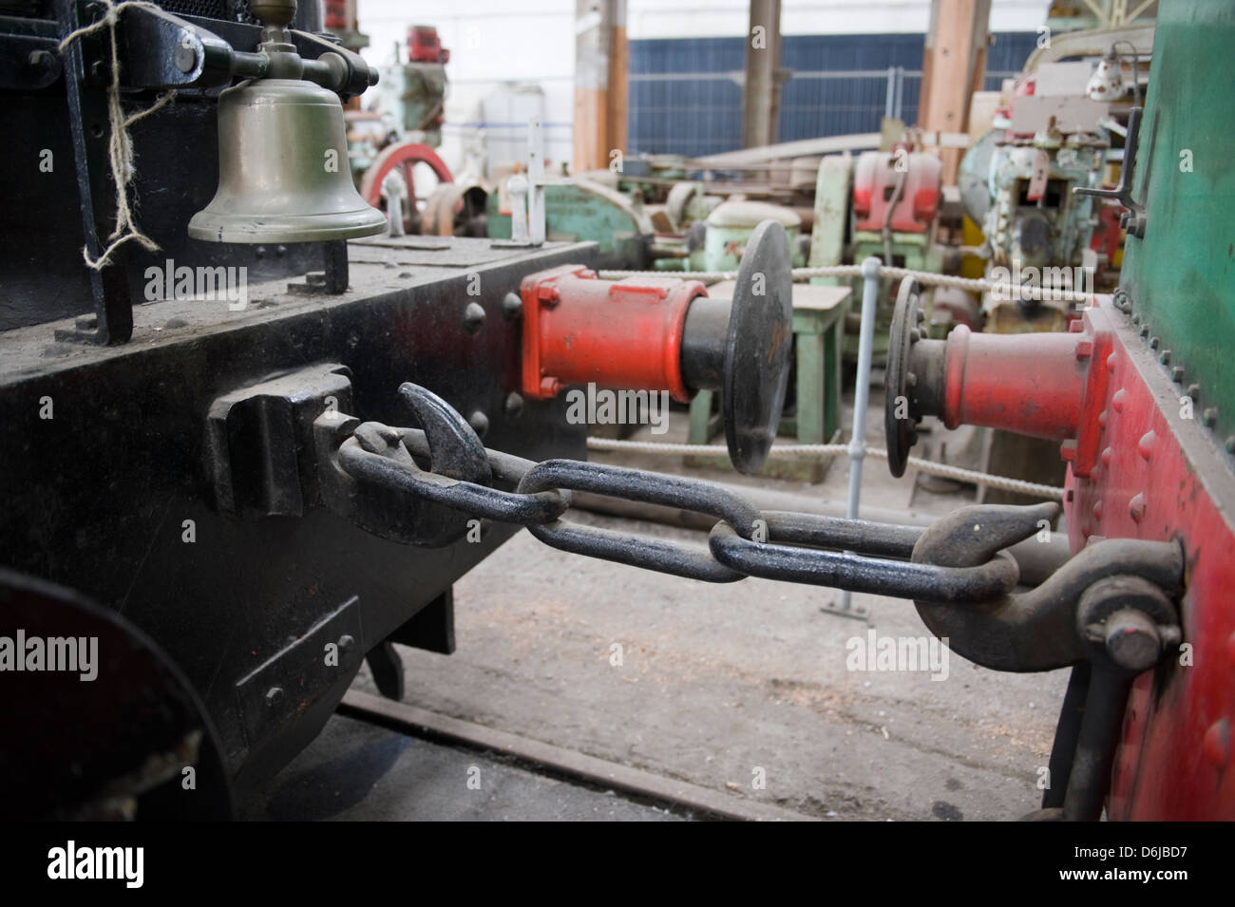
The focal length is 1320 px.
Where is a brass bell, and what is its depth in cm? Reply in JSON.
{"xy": [283, 168], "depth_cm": 158.9}
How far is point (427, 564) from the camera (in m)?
1.920
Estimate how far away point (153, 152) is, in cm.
173.4
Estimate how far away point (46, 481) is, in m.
1.358
